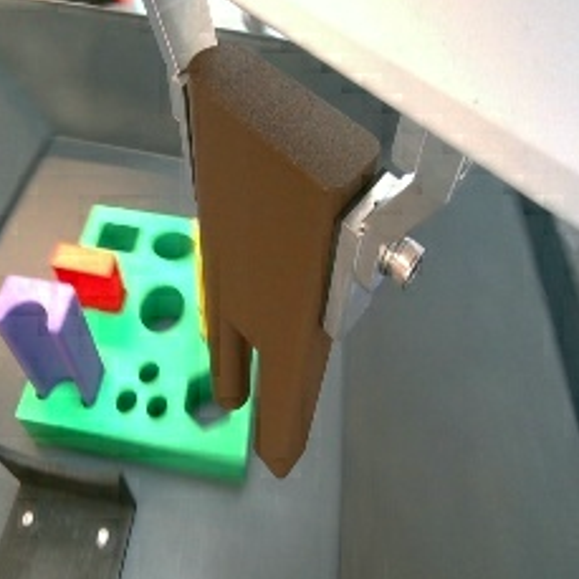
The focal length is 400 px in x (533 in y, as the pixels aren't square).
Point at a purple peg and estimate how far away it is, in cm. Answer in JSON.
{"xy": [36, 307], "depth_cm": 33.1}
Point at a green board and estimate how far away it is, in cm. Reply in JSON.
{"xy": [155, 405], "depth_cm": 40.7}
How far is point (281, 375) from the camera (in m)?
0.155
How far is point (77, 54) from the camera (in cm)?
57.5
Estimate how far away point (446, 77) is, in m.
0.066
